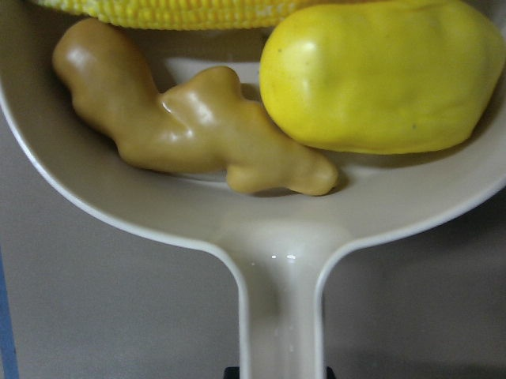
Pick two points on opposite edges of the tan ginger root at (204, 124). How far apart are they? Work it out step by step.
Real size ≈ 13.3 cm
Edge pixels: (54, 70), (337, 173)
Size in pixels = √((337 - 54)² + (173 - 70)²) = 301 px
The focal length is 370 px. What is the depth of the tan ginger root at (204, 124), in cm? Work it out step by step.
Depth = focal length × real size / size in pixels = 370 × 13.3 / 301 = 16.3 cm
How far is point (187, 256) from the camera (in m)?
0.20
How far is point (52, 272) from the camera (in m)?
0.21
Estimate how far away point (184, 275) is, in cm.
20.6
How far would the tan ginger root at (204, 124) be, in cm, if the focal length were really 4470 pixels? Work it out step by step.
Depth = focal length × real size / size in pixels = 4470 × 13.3 / 301 = 197.5 cm
